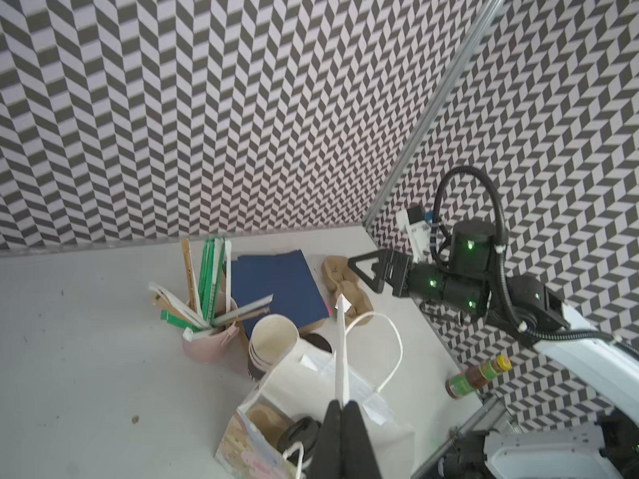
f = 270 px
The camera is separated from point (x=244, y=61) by 21.6 inches.
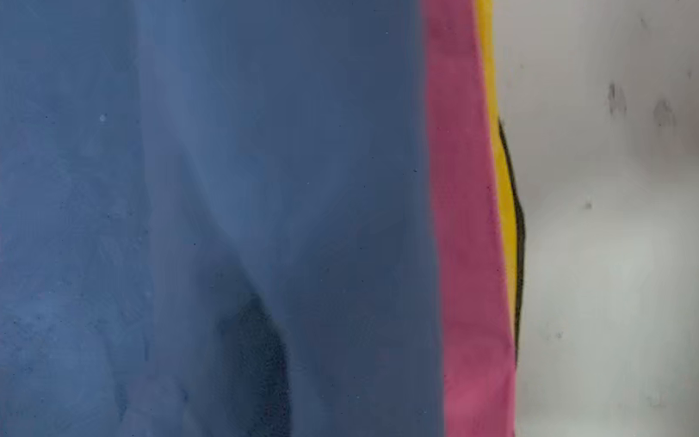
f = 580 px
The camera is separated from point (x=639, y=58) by 7.8 inches.
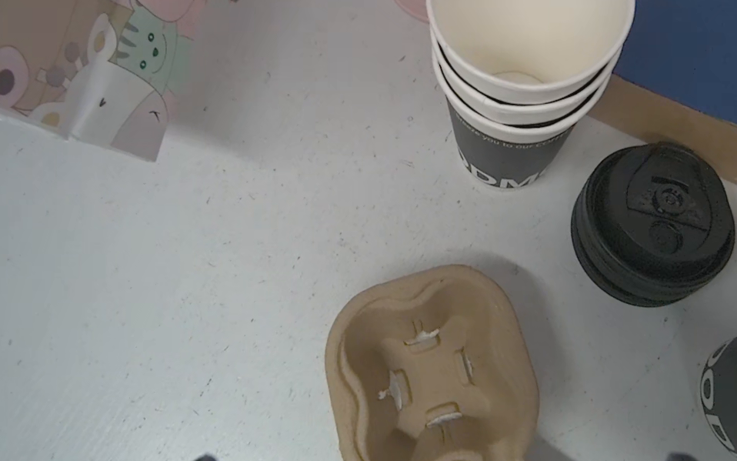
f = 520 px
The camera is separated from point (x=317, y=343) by 12.8 inches.
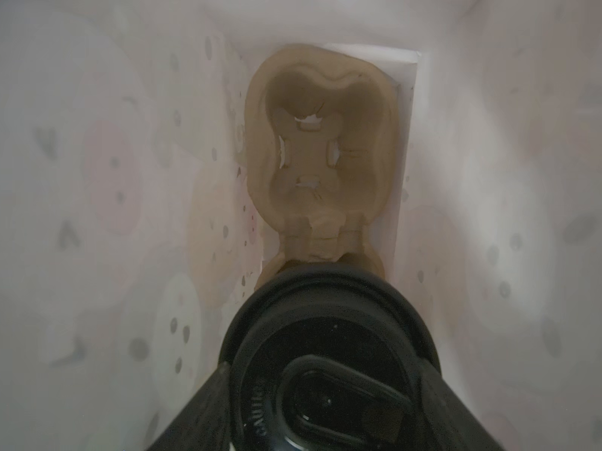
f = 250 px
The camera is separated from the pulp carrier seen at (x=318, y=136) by 8.3 inches.
